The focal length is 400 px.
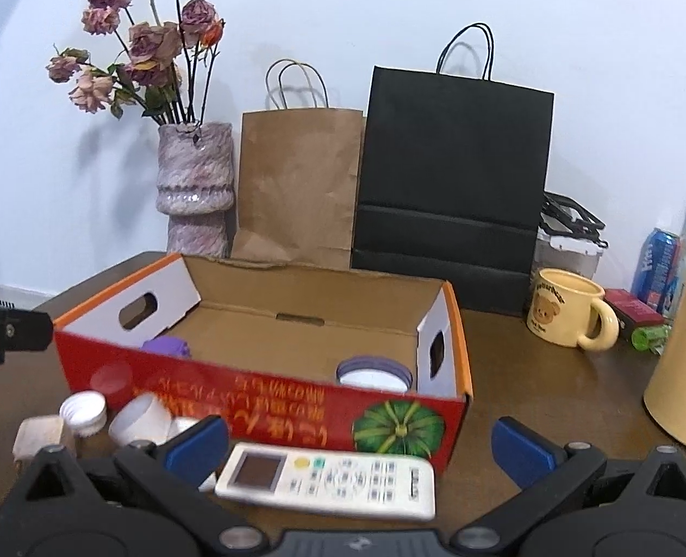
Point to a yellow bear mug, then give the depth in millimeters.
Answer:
(570, 315), 443 millimeters

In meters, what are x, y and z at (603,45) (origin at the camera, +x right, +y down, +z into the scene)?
(0.418, -0.405, 0.485)

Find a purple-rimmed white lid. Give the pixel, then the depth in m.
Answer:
(374, 375), 0.354 m

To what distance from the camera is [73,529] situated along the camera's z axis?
4.5 centimetres

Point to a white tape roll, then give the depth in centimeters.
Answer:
(141, 421), 22.5 centimeters

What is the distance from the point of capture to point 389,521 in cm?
20.9

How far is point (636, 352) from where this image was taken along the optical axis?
1.480ft

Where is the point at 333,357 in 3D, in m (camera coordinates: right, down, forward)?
(-0.010, 0.079, 0.399)

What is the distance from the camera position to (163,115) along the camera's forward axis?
0.58 meters

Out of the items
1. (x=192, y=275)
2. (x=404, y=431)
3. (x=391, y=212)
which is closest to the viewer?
(x=404, y=431)

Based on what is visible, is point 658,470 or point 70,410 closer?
point 658,470

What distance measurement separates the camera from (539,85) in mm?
539

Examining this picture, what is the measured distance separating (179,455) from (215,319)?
0.38 m

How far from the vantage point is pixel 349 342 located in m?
0.43

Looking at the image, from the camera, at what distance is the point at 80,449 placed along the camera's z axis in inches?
9.28

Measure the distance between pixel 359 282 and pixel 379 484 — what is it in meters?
0.26

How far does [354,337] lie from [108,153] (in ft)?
2.22

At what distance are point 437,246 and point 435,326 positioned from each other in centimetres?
18.4

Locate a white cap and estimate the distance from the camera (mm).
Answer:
[83, 410], 255 mm

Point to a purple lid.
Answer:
(166, 346)

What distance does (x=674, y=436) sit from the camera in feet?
0.88

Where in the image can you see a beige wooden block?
(41,437)

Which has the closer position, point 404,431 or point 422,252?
point 404,431
